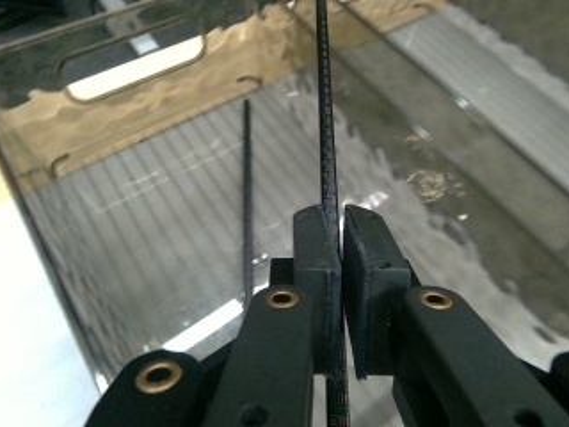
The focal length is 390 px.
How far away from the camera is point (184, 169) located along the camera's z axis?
0.24m

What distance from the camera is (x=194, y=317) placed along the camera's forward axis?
0.664ft

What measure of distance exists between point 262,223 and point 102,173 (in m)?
0.11

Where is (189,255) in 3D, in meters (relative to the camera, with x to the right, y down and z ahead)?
(-0.053, 0.023, 0.218)

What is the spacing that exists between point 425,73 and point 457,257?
0.11 meters

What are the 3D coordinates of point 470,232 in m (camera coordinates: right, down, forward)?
(0.106, 0.011, 0.216)

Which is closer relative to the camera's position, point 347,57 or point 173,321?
point 173,321

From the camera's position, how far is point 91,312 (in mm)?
142

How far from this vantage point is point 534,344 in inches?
7.87

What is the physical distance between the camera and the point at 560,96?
0.919 ft

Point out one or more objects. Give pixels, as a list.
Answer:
- thin black chopstick [328, 150]

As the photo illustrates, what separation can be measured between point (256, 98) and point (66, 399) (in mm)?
207

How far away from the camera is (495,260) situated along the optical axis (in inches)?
8.28

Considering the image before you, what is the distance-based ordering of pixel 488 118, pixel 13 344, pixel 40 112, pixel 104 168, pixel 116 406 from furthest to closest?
pixel 488 118, pixel 104 168, pixel 40 112, pixel 13 344, pixel 116 406

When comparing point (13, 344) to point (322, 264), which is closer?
point (322, 264)

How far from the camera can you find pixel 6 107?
0.21 metres

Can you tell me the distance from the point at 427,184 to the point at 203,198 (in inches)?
5.28

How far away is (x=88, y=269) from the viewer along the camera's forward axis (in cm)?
21.4
